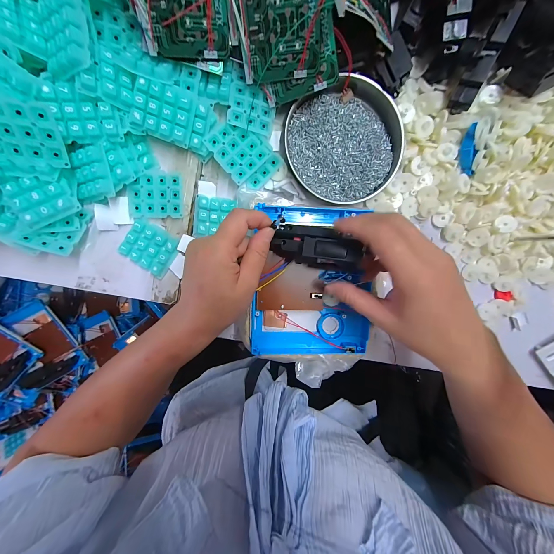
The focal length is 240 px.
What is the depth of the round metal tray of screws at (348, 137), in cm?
27.8
